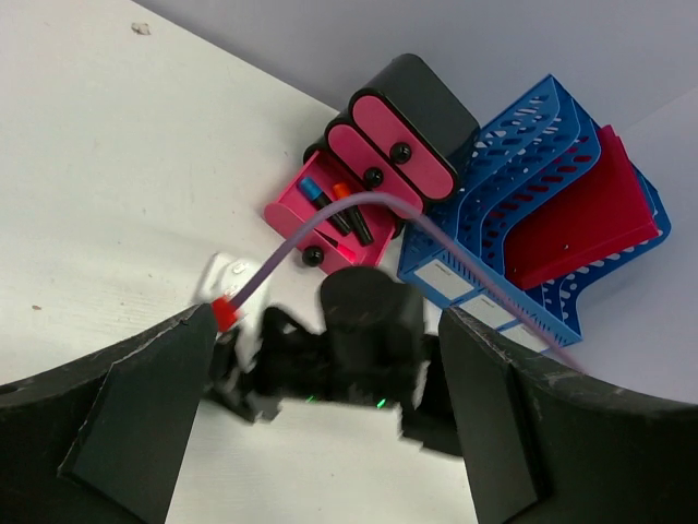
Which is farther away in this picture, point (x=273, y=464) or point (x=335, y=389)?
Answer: point (x=273, y=464)
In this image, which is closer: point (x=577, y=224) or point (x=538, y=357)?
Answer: point (x=538, y=357)
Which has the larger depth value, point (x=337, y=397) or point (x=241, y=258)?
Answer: point (x=241, y=258)
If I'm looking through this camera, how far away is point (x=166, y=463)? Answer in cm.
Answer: roughly 11cm
